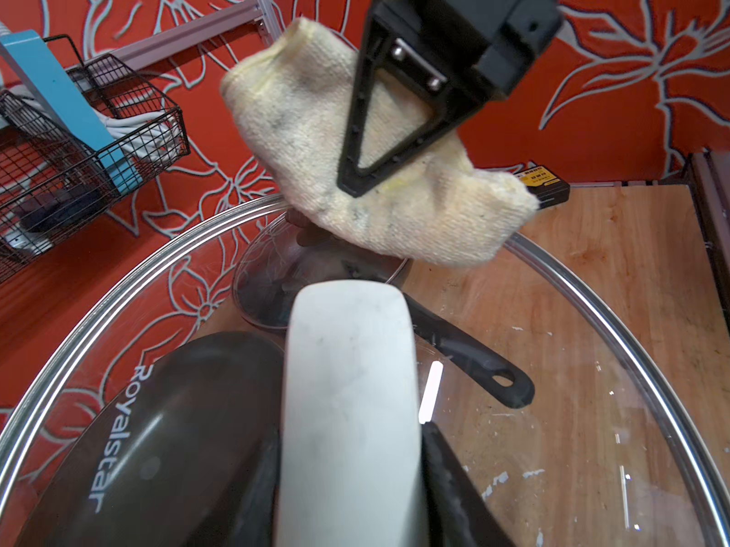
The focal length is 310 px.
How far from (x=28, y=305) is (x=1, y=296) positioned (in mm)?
28

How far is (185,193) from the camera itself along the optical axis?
56.0cm

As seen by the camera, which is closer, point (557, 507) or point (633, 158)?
point (557, 507)

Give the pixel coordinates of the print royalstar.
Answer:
[117,445]

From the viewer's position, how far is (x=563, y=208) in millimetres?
506

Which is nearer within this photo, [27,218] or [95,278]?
[27,218]

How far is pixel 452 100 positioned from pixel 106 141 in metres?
0.396

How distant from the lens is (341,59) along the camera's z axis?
0.146 meters

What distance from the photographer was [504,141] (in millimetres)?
618

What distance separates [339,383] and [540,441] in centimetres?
30.5

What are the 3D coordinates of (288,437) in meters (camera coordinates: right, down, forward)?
(-0.020, 0.039, 0.078)

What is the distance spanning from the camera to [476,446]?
1.038 feet

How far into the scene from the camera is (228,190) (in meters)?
0.635

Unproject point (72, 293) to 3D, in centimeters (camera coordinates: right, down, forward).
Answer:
(-43.7, 2.8, 43.5)

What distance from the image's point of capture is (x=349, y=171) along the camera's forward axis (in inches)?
6.74

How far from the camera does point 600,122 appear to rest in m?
0.530

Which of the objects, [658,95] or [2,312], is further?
[658,95]

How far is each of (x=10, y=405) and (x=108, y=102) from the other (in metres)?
0.415
